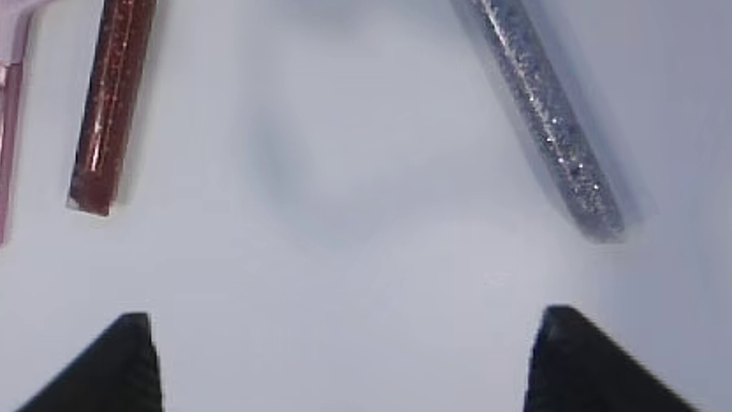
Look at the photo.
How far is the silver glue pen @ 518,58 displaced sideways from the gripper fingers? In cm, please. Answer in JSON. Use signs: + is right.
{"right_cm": 5.5}
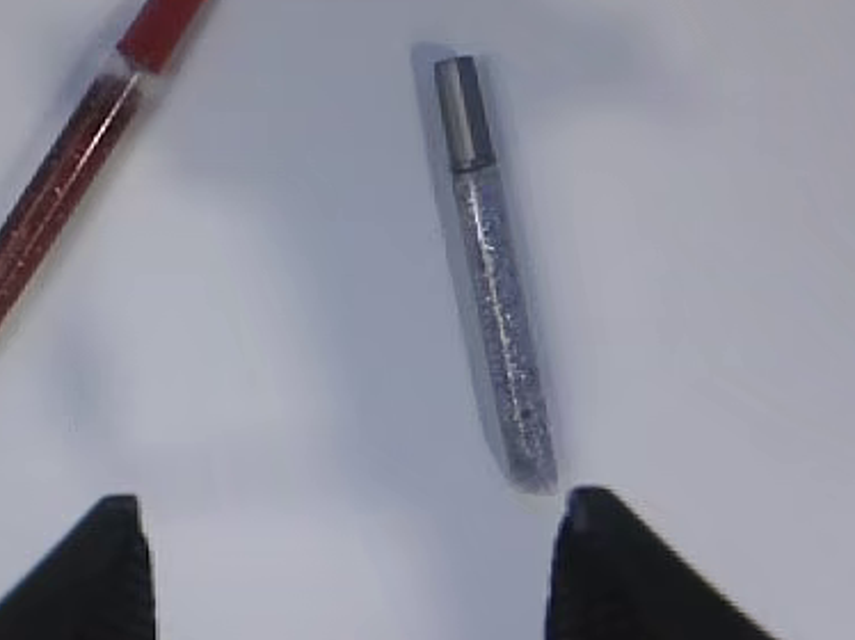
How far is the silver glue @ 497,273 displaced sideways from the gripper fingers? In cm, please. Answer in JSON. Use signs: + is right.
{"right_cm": 4.6}
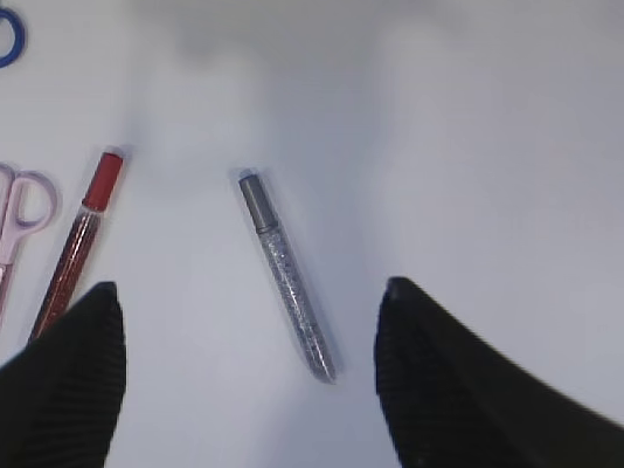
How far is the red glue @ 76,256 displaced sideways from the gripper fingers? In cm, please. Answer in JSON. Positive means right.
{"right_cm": -9.5}
